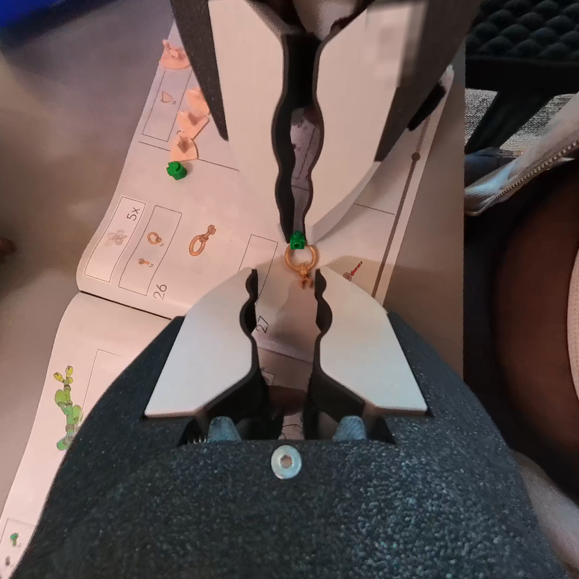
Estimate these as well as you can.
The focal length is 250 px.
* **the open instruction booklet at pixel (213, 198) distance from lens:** 15 centimetres
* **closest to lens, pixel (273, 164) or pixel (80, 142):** Pixel (273, 164)
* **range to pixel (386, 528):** 4 centimetres
